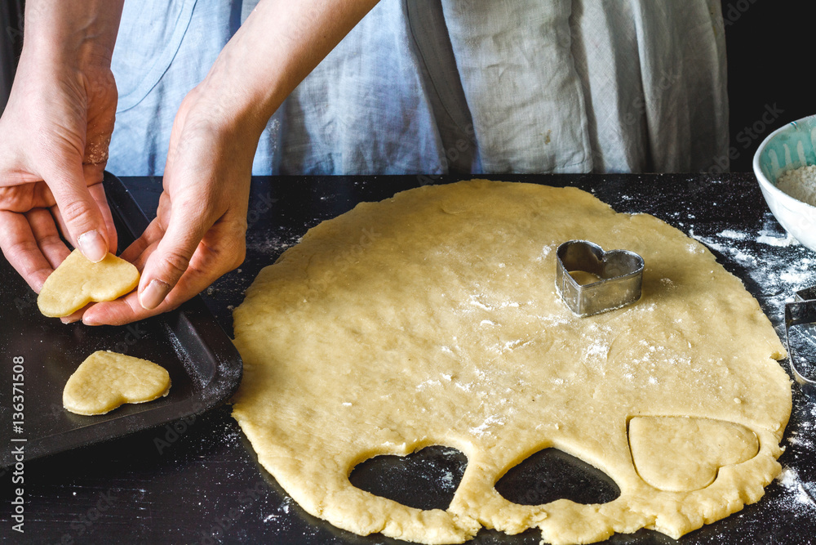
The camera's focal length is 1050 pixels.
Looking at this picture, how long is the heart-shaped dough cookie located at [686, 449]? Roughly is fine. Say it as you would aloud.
seven centimetres
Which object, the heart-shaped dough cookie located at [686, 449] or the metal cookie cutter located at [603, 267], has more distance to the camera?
the metal cookie cutter
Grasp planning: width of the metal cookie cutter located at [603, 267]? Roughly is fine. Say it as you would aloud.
six centimetres
